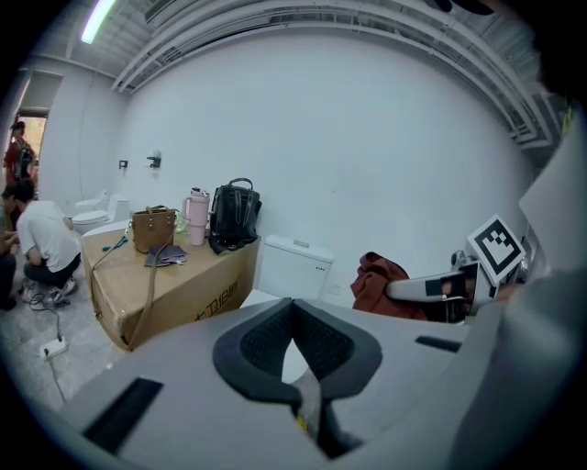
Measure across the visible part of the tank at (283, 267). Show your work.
Physical span ≈ 36.2 cm
Opposite edges: (259, 260), (326, 279)
Apparent span = √((326 − 259)² + (279 − 260)²) = 70 px
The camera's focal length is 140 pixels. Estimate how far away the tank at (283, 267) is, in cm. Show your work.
Distance from the camera = focal length × physical span / apparent span = 140 × 36.2 / 70 = 72.4 cm
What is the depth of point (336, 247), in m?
0.842
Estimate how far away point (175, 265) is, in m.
0.403
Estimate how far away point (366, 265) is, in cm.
19.3
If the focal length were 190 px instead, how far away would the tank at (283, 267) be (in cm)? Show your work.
Distance from the camera = focal length × physical span / apparent span = 190 × 36.2 / 70 = 98.3 cm
